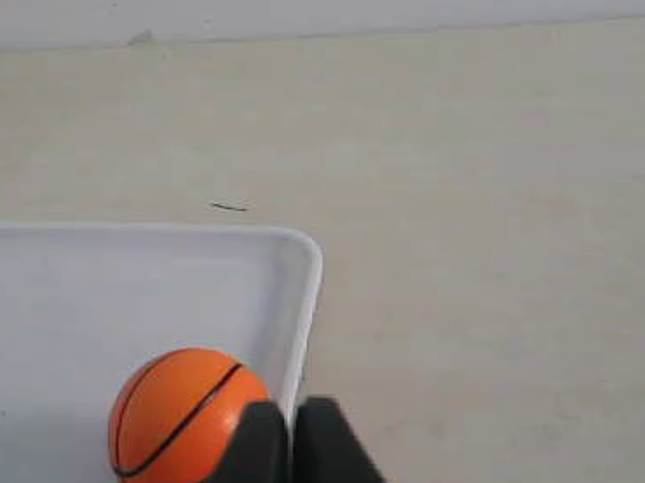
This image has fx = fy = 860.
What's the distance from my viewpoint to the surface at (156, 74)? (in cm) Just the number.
64.2
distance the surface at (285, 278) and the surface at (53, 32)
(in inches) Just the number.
15.0
